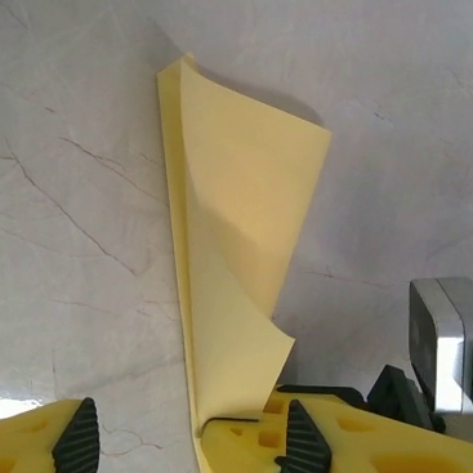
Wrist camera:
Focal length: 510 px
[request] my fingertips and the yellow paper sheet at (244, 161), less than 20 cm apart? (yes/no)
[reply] yes
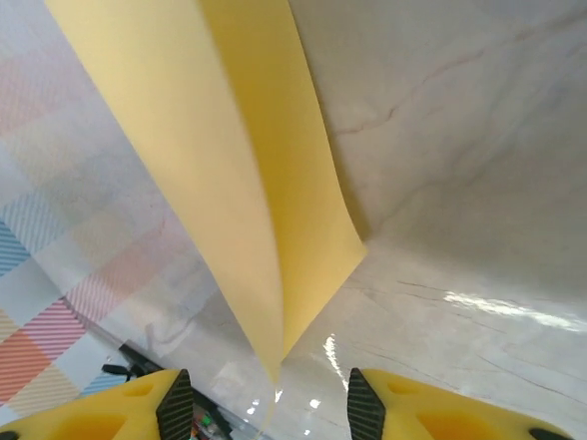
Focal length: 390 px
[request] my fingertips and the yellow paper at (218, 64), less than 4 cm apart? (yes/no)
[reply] no
